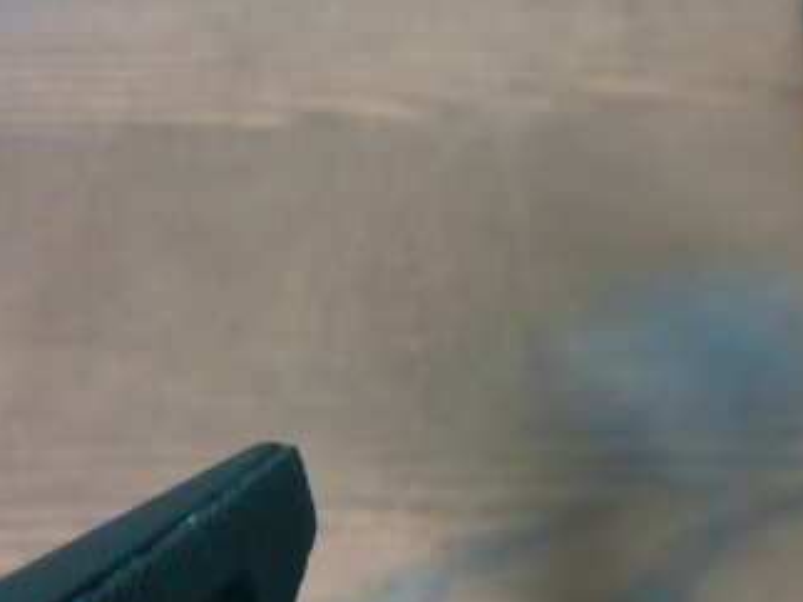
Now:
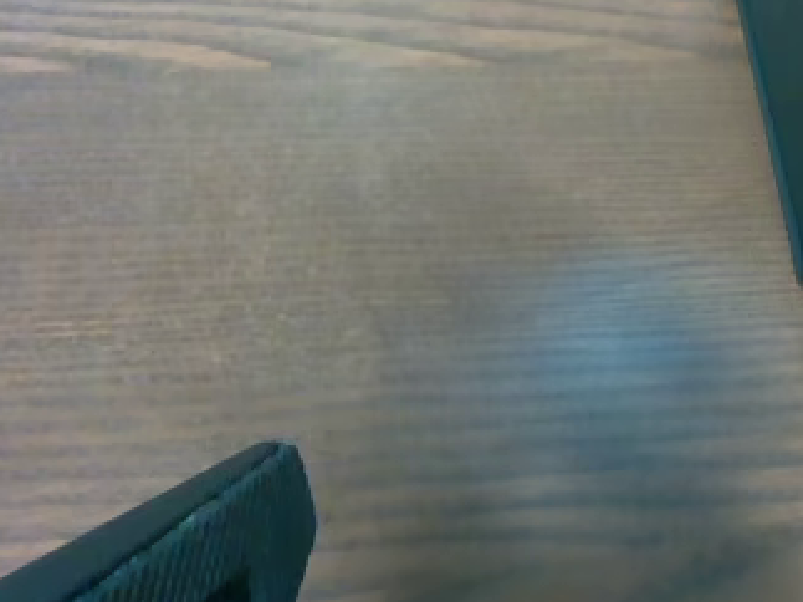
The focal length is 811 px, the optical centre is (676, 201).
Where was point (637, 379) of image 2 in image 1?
[716, 369]
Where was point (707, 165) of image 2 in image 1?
[778, 195]
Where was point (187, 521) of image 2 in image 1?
on the gripper
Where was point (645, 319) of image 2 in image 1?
[723, 323]
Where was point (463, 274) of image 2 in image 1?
[587, 286]
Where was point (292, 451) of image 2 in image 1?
on the gripper
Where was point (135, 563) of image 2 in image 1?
on the gripper
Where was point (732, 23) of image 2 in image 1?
out of view
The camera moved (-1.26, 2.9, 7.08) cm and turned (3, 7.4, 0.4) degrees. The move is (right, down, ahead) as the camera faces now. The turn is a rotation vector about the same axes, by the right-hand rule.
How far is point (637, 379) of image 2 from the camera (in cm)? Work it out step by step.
In image 1: (716, 369)
Lens distortion: small
Corrected for the turn = (716, 369) rotated by (-3, -7.4, -0.4) degrees = (612, 414)
Parallax in y = 414 − 379 = 35 px
Pixels from centre = 414 − 201 = 213 px
Depth = (focal length × move down − pixels from centre × move ahead) / parallax = (811 × 2.9 − 213 × 7.08) / 35 = (2351.9 − 1508.04) / 35 = 843.86 / 35 = 24.1 cm
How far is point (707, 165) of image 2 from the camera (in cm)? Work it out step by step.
In image 1: (778, 195)
Lens distortion: small
Corrected for the turn = (778, 195) rotated by (-3, -7.4, -0.4) degrees = (673, 237)
Parallax in y = 237 − 165 = 72 px
Pixels from centre = 237 − 201 = 36 px
Depth = (focal length × move down − pixels from centre × move ahead) / parallax = (811 × 2.9 − 36 × 7.08) / 72 = (2351.9 − 254.88) / 72 = 2097.02 / 72 = 29.1 cm
